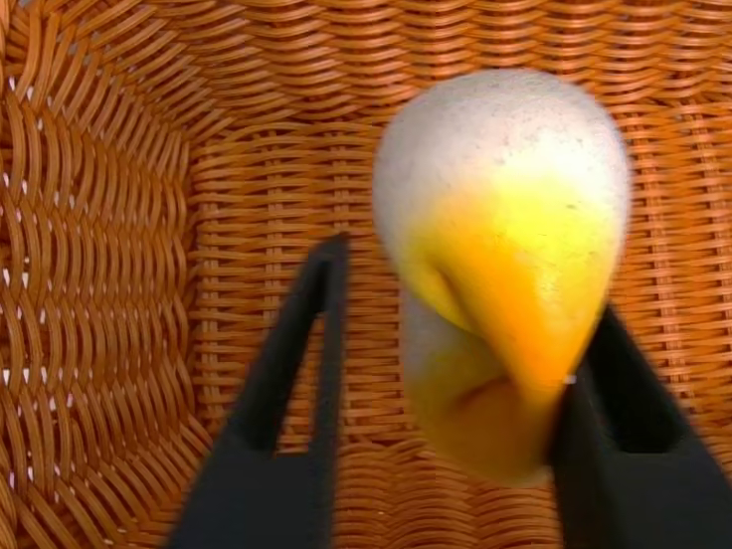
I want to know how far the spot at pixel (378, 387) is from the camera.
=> 22.8 cm
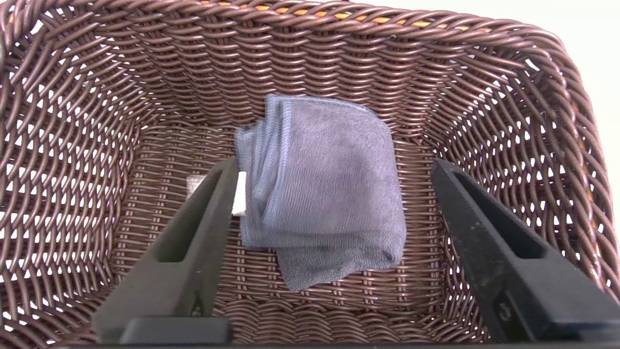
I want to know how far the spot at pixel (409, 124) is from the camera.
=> 23.8 cm
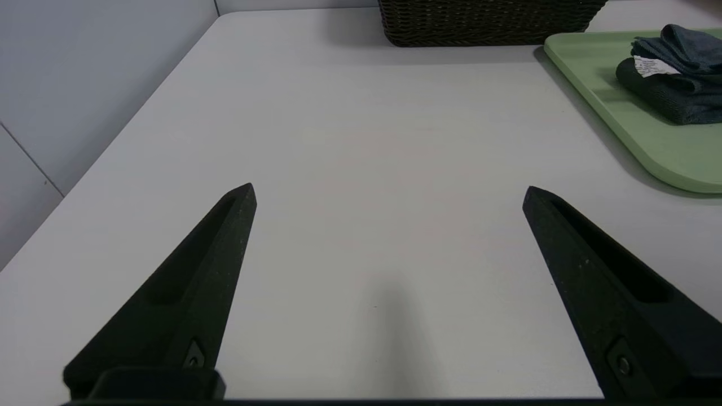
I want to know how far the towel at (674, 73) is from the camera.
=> 29.4 cm
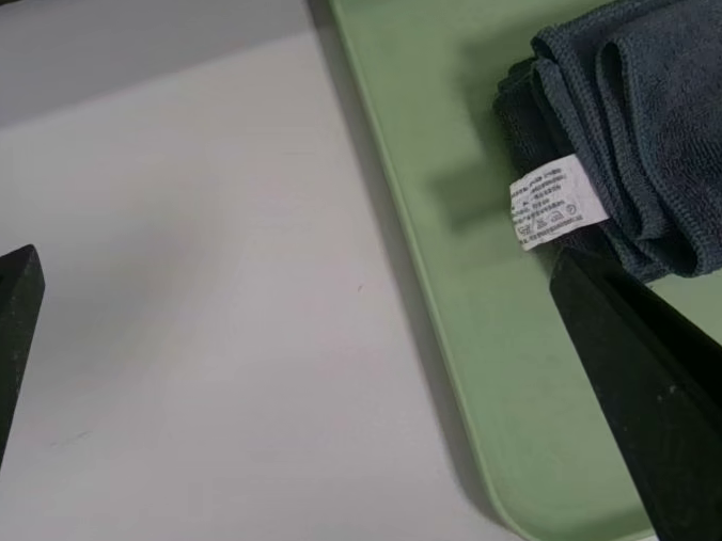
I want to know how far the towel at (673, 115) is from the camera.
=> 25.4 cm
